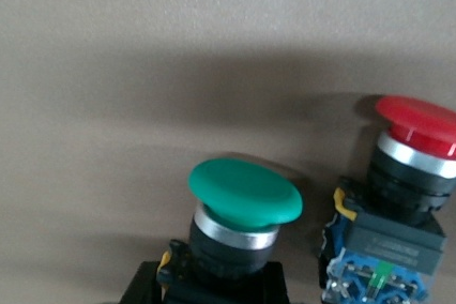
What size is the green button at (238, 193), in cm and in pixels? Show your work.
Physical size: about 3.9 cm
Edge pixels: (189, 177), (300, 215)
Size in pixels = sqrt((300 - 189)^2 + (215 - 177)^2) = 117 px
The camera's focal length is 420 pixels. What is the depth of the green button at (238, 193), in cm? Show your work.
Depth = focal length * physical size / size in pixels = 420 * 3.9 / 117 = 14.0 cm
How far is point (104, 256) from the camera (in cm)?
18.8
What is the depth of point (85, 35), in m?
0.17
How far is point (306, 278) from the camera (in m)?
0.18
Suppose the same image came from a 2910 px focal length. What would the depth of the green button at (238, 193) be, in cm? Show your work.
Depth = focal length * physical size / size in pixels = 2910 * 3.9 / 117 = 97.0 cm
